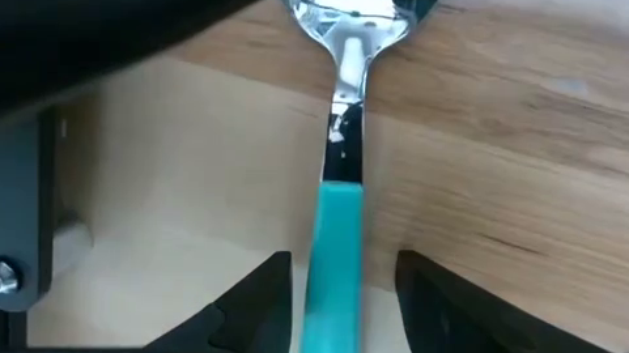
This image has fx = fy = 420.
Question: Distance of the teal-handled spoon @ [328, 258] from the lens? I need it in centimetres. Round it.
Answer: Approximately 11 centimetres

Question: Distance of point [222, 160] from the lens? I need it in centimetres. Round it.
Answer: Approximately 13 centimetres

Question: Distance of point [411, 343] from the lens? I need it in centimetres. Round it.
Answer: Approximately 9 centimetres

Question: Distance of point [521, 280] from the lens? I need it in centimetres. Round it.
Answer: Approximately 12 centimetres

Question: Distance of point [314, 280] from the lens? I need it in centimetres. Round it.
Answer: Approximately 11 centimetres

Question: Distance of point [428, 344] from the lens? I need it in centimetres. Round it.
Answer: Approximately 9 centimetres

